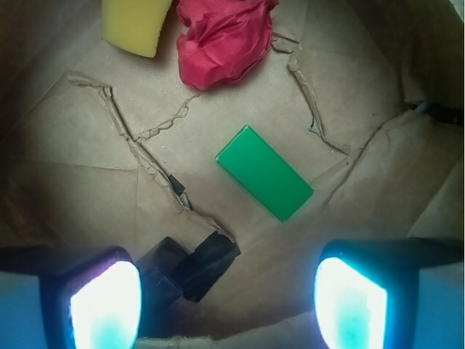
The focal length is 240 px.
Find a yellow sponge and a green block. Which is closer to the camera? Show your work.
Yellow sponge: pixel (138, 22), depth ≈ 11.5 cm
Green block: pixel (264, 173), depth ≈ 14.8 cm
Comparison: 11.5 < 14.8
Closer: yellow sponge
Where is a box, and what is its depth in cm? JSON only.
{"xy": [160, 271], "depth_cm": 12.9}
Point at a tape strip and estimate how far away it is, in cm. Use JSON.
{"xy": [212, 260], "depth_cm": 16.7}
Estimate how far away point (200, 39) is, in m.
0.109
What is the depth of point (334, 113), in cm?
15.3
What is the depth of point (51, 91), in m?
0.144
